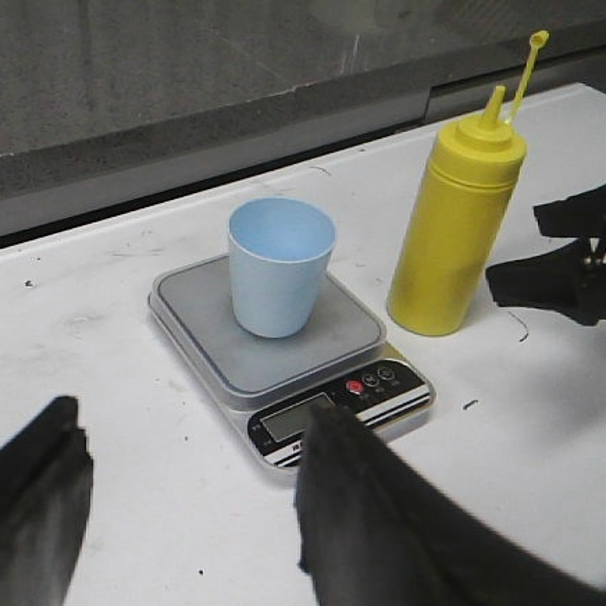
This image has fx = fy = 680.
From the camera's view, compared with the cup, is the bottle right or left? Right.
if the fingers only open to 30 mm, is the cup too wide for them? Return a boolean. True
